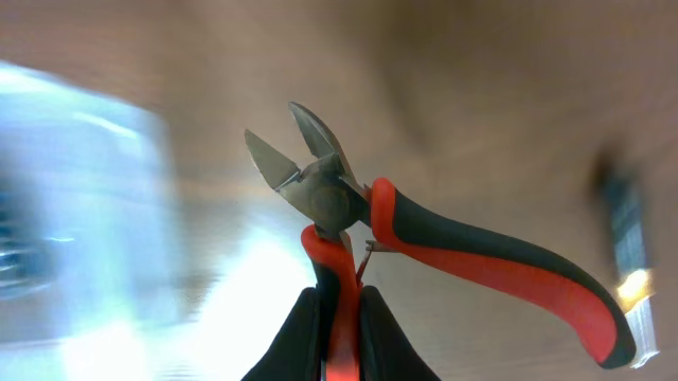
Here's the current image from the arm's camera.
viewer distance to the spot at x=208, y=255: 25 centimetres
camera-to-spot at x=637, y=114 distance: 24 centimetres
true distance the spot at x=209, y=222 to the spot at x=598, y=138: 29 centimetres
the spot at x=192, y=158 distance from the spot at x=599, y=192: 30 centimetres
